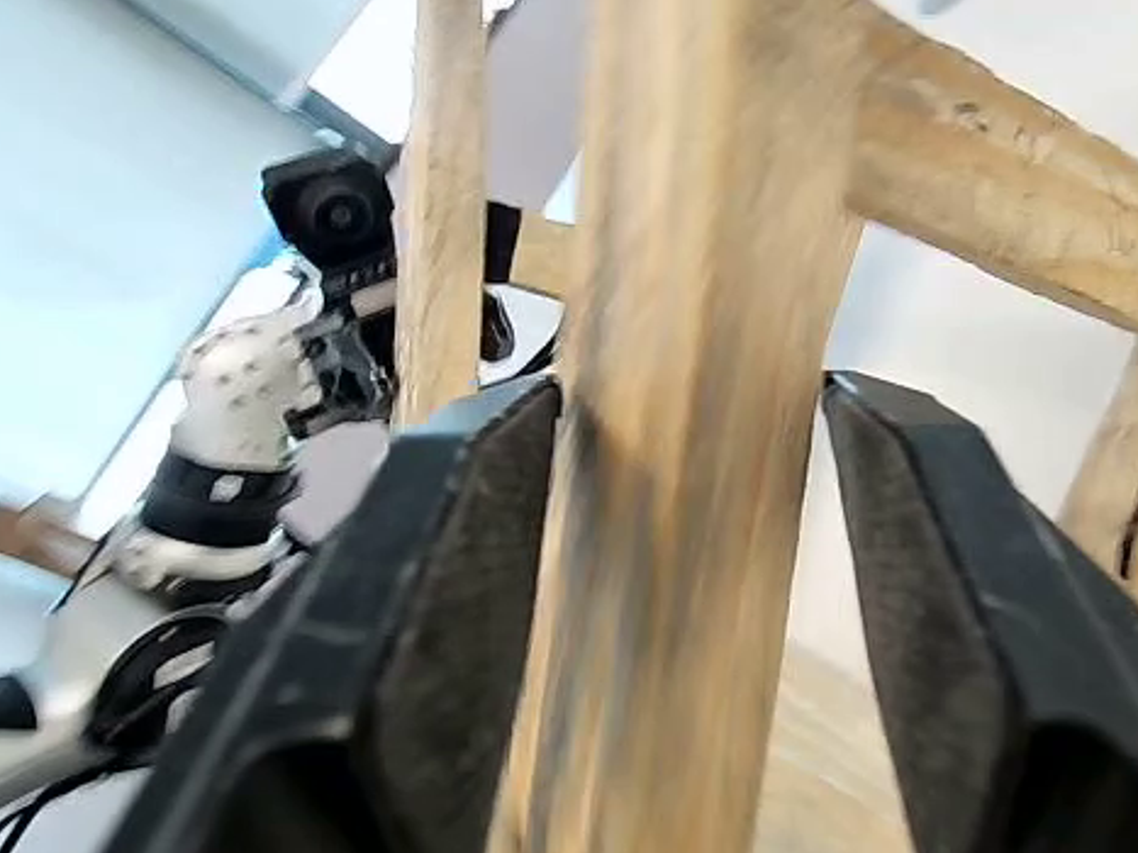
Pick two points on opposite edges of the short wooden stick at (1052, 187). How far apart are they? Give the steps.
True size ~ 2.9 cm
Opposite edges: (1004, 279), (1083, 130)
Size in pixels = sqrt((1083 - 1004)**2 + (279 - 130)**2) = 169 px
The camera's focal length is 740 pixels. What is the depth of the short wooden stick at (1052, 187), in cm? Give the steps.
Depth = focal length * true size / size in pixels = 740 * 2.9 / 169 = 12.7 cm
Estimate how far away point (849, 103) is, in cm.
9.2
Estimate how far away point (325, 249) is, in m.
0.324
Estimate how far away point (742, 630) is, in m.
0.095
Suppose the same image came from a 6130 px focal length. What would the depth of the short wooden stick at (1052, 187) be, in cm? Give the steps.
Depth = focal length * true size / size in pixels = 6130 * 2.9 / 169 = 105.2 cm
